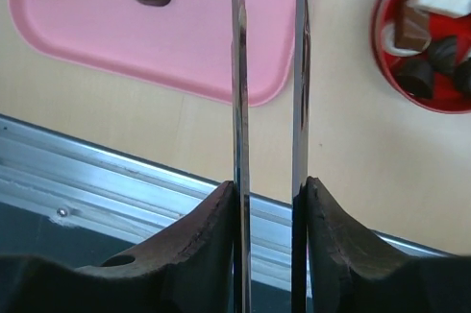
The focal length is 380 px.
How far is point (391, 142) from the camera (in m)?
0.307
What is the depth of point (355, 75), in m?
0.291
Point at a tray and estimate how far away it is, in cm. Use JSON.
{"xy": [89, 24], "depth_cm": 29.4}
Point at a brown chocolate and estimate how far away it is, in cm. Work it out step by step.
Location: (412, 36)
Edge pixels: (411, 49), (414, 7)
Span in pixels = √((414 − 411)² + (49 − 7)²) = 42 px
Physical span ≈ 2.6 cm
Depth = focal length × physical span ÷ span in pixels = 380 × 2.6 ÷ 42 = 23.5 cm
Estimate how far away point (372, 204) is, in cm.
32.9
